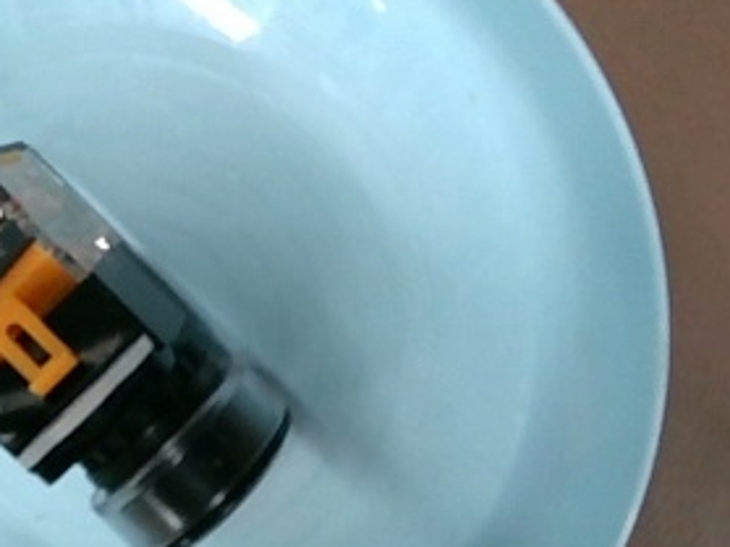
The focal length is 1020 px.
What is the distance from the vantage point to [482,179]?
0.179m

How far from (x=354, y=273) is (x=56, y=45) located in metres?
0.066

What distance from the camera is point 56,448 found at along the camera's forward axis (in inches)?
5.93

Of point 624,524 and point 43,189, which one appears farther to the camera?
point 624,524

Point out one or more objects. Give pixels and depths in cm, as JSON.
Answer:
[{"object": "blue plate", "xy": [480, 24], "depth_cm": 17.1}, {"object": "orange switch", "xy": [64, 349], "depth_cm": 14.9}]

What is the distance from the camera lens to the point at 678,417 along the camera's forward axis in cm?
19.6

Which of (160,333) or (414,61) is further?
(414,61)

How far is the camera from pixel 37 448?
150 millimetres

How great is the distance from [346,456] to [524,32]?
0.081 metres

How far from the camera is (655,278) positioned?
172mm

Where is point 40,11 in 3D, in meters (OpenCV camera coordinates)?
(-0.056, -0.045, 0.171)

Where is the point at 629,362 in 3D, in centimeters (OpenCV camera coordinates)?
(4.5, 1.5, 17.7)

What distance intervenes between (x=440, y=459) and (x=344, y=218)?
47mm

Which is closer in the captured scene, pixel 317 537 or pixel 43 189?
pixel 43 189

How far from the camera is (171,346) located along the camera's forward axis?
15.5 cm

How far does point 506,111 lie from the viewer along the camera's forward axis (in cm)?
17.5

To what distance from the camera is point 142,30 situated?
0.173m
